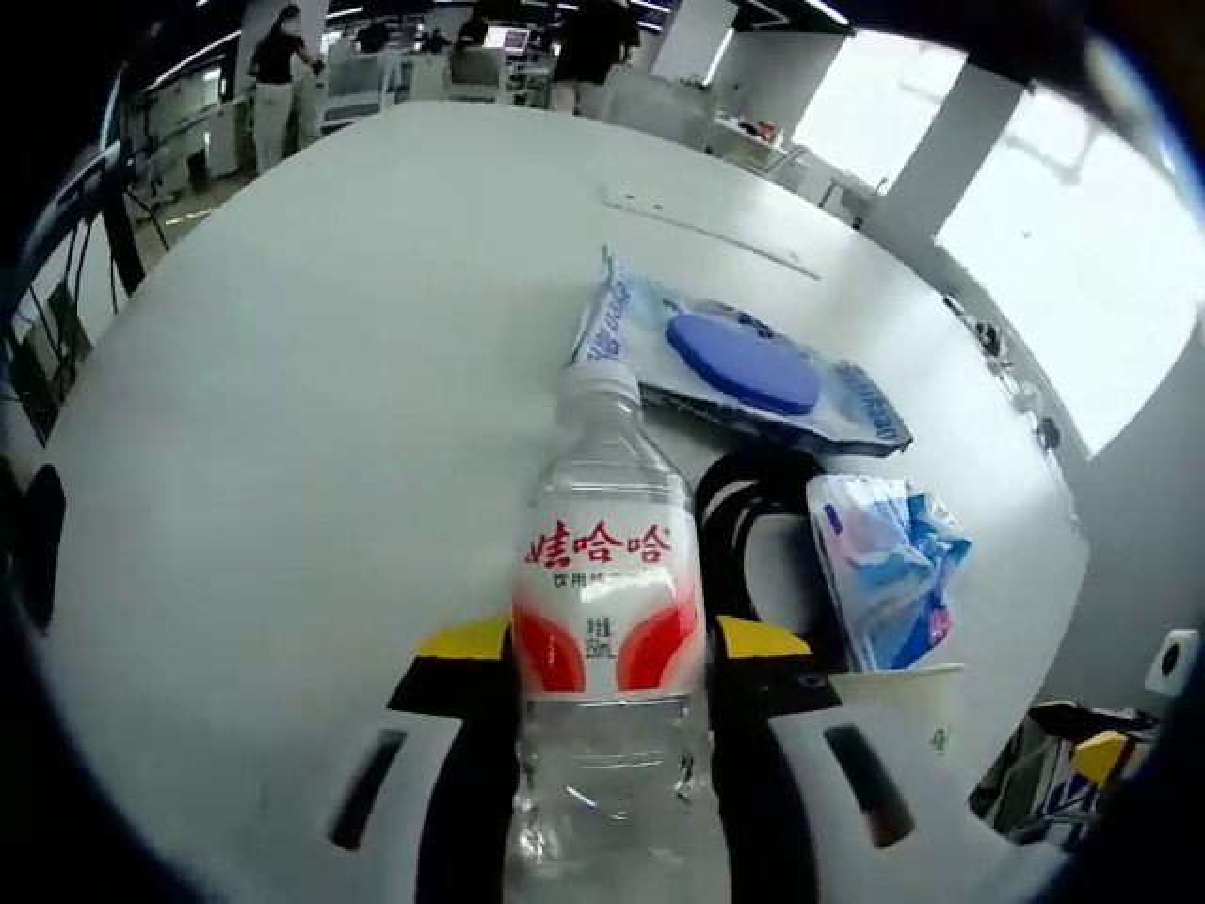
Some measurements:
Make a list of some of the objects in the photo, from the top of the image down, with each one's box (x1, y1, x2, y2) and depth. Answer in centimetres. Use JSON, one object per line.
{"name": "blue white wipes packet", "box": [570, 250, 911, 456], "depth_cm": 21.7}
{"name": "blue white wipes packet", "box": [806, 475, 970, 670], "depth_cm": 13.0}

